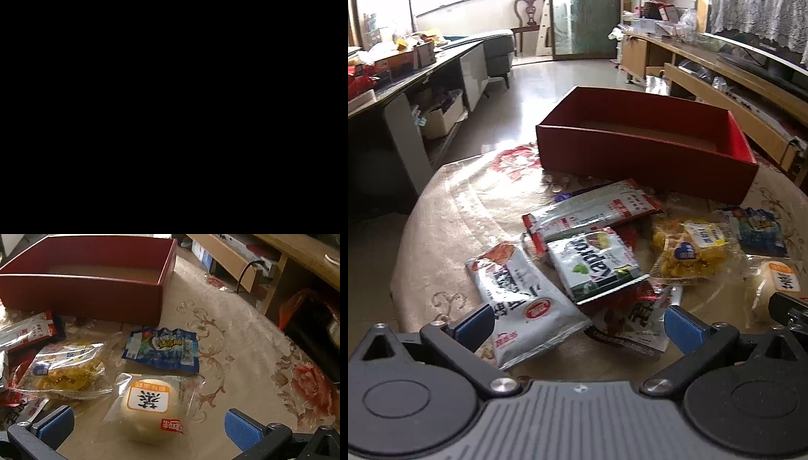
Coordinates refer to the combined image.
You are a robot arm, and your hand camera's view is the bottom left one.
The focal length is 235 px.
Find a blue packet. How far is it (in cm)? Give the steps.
Location: (163, 349)
Edges: (127, 341), (198, 353)
Size in the image = sqrt((198 - 127)**2 + (353 - 341)**2) = 72 px
Physical size ~ 8.7 cm
Distance = focal length * physical size / size in the image = 235 * 8.7 / 72 = 28.4 cm
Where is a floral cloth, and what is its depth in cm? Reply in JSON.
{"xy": [230, 345], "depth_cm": 29.8}
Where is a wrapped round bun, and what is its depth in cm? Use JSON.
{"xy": [151, 405], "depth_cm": 19.2}
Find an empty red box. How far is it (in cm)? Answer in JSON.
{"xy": [86, 283], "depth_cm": 27.7}
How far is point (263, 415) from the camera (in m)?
0.230
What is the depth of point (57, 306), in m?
0.317
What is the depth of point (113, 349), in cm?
28.6
